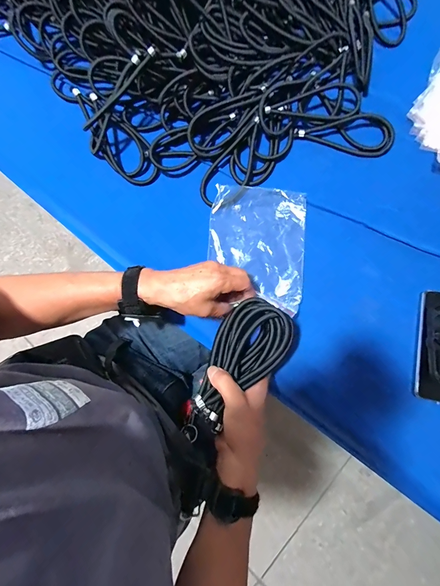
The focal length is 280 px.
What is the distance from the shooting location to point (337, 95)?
0.48 meters

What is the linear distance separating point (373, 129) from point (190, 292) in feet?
1.42

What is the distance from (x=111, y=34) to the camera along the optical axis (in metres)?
0.46

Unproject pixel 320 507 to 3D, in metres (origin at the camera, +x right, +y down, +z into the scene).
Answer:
(0.368, 0.787, 1.019)

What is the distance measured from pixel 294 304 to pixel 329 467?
928 millimetres

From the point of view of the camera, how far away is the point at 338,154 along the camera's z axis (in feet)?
1.60

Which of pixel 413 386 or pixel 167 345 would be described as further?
pixel 167 345

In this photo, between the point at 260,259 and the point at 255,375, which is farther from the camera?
the point at 260,259

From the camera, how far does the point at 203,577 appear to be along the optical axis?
32.1cm

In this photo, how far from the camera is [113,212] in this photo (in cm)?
83.7

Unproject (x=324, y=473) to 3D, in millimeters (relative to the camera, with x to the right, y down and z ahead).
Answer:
(388, 673, 1033)

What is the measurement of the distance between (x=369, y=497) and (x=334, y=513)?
0.473ft

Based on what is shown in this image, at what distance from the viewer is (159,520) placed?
296 mm

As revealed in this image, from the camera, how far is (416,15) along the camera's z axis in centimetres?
66.8

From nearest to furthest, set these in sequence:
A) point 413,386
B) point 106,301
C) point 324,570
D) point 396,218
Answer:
point 106,301
point 413,386
point 396,218
point 324,570

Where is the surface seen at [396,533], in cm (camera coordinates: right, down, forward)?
(62.1, 84.8, 97.5)

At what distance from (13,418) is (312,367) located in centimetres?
39.2

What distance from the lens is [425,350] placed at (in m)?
0.40

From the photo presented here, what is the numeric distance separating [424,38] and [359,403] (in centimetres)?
87.7

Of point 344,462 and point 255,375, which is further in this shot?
point 344,462

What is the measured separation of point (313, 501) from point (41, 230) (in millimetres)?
1565

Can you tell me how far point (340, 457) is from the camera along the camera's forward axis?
104.2 centimetres

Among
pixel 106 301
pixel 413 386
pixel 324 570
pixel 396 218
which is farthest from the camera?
pixel 324 570
